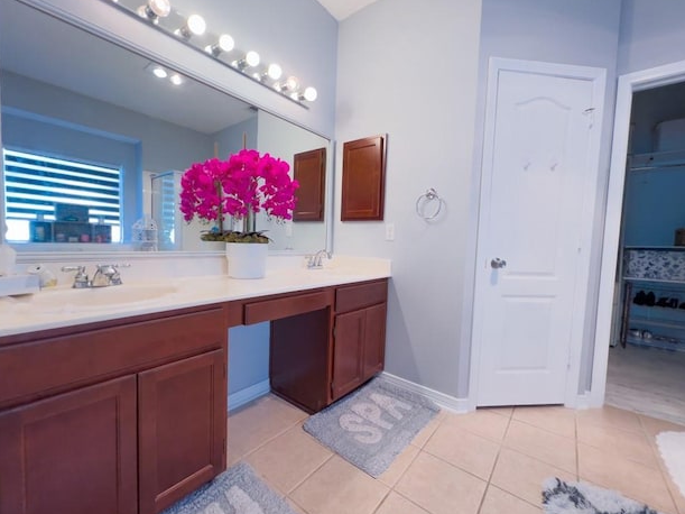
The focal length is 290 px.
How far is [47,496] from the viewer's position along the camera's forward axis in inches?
30.2

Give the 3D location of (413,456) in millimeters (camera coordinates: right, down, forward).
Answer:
(351, 989, 1449)

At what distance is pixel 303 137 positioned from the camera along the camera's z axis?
2.14m

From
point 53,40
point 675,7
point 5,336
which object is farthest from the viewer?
point 675,7

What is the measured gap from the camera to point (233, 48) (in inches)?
64.1

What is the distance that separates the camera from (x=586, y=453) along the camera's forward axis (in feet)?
4.92

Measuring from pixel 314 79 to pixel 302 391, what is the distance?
2.18m

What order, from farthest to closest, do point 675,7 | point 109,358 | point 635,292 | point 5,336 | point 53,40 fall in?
1. point 635,292
2. point 675,7
3. point 53,40
4. point 109,358
5. point 5,336

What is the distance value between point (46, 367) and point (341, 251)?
181 cm

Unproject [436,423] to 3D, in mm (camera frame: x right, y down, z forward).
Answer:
(556, 983, 1723)

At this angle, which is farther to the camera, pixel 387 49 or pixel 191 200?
pixel 387 49

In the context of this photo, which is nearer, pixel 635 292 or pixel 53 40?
pixel 53 40

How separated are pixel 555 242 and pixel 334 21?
2.29 m

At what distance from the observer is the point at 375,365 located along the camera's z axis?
2053 millimetres

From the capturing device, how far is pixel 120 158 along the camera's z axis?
131 centimetres

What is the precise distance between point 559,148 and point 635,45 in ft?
2.42

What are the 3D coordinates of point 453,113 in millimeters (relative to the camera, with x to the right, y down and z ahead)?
(680, -877, 1789)

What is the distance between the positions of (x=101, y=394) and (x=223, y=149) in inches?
50.4

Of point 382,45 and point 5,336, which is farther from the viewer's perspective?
point 382,45

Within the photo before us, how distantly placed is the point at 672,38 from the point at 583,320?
5.50ft

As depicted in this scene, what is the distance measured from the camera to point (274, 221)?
197 cm

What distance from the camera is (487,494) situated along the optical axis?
1.24 meters

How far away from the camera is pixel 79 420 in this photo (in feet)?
2.65
